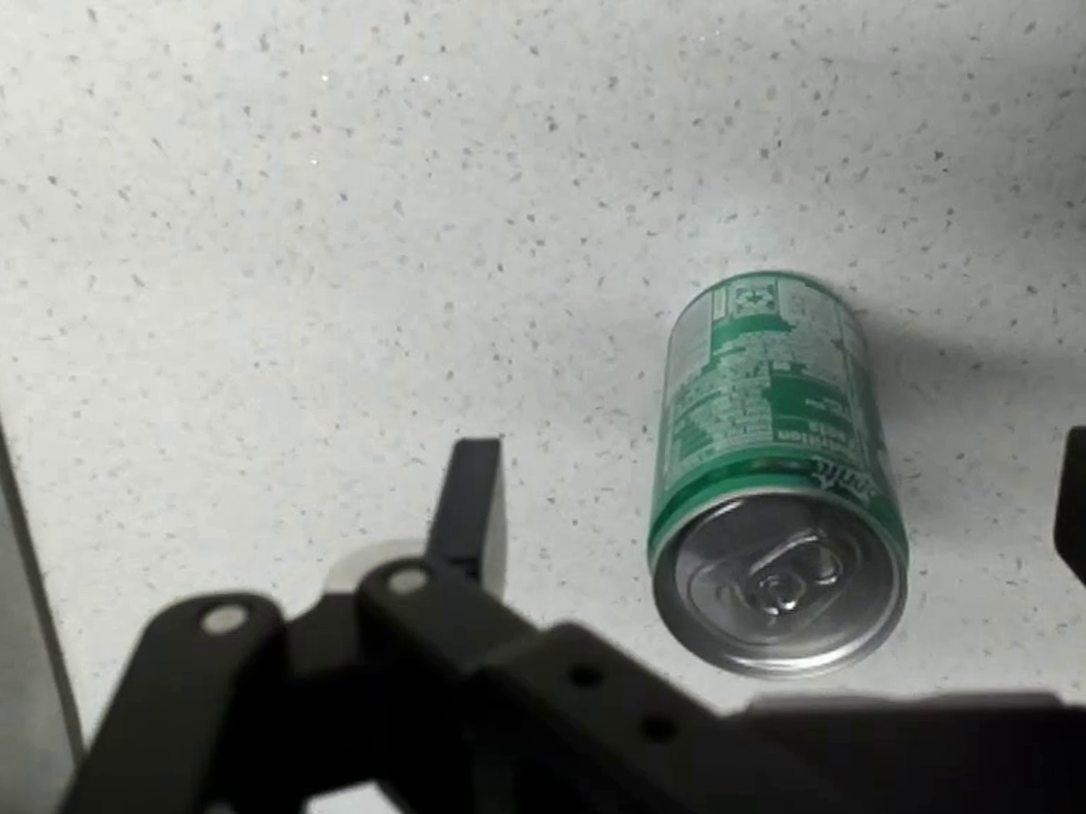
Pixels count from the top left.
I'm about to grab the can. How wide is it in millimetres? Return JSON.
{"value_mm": 53}

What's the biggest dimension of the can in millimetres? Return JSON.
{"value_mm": 108}

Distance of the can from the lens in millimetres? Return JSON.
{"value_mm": 219}

